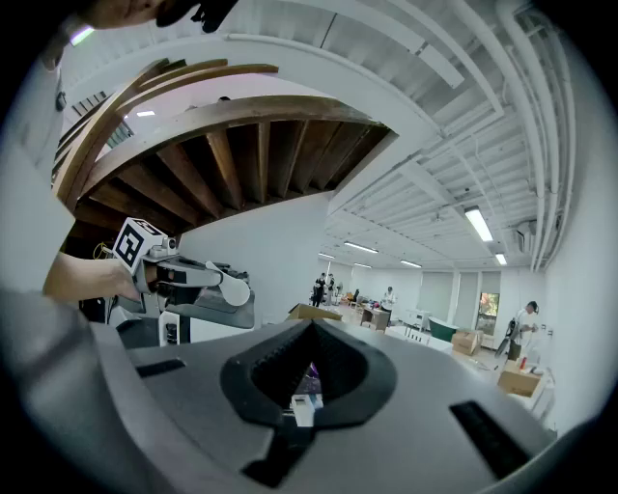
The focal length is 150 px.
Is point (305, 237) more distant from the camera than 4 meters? no
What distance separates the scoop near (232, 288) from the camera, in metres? 0.24
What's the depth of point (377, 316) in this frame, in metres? 4.21
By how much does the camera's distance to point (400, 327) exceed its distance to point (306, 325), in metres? 3.04
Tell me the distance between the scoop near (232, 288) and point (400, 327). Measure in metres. 4.27
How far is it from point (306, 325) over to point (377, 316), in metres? 5.11
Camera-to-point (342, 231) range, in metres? 4.13
